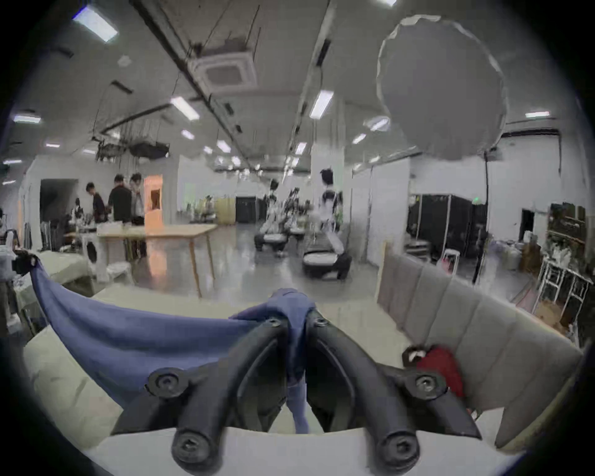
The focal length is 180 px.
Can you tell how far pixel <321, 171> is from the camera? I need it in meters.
That's 2.37 m.
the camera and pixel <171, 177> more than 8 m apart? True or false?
false
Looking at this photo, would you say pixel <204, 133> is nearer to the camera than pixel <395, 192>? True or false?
false
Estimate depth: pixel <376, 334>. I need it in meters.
Around 0.69 m.
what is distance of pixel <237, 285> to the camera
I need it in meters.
Around 2.22 m.
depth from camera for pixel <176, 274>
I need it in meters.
Pixel <176, 274> sits about 2.38 m away.
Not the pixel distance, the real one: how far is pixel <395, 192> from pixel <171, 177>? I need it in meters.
7.32 m
